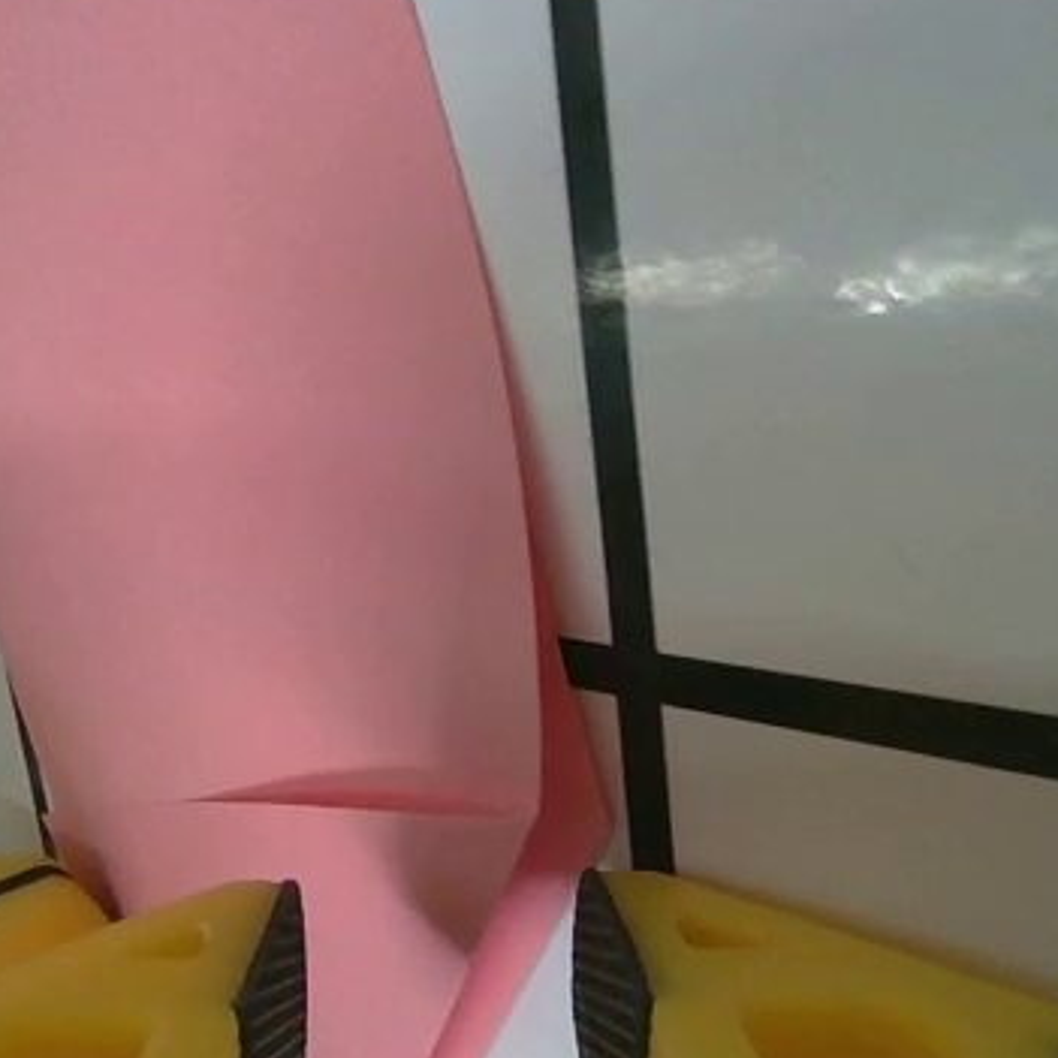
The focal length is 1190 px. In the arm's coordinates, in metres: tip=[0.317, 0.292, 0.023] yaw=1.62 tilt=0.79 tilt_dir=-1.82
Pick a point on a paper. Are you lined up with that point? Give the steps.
Paper: at (137, 131)
Spot straight below the gripper: (524, 883)
Error right in the picture ~ -0.046 m
Error up in the picture ~ 0.062 m
Picture right, in the arm's axes = (cos(yaw), sin(yaw)) = (cos(1.62), sin(1.62)) = (-0.049, 0.999)
Picture up, in the arm's axes = (-sin(yaw), cos(yaw)) = (-0.999, -0.049)
Move = error right * picture right + error up * picture up = -0.046 * (-0.049, 0.999) + 0.062 * (-0.999, -0.049) = (-0.060, -0.049) m
New position = tip + move = (0.317, 0.292) + (-0.060, -0.049) = (0.257, 0.243) m
Length of the move = sqrt((-0.060)**2 + (-0.049)**2) = 0.077 m
Lined up (within 0.02 m)? 0.077 >= 0.02, so no
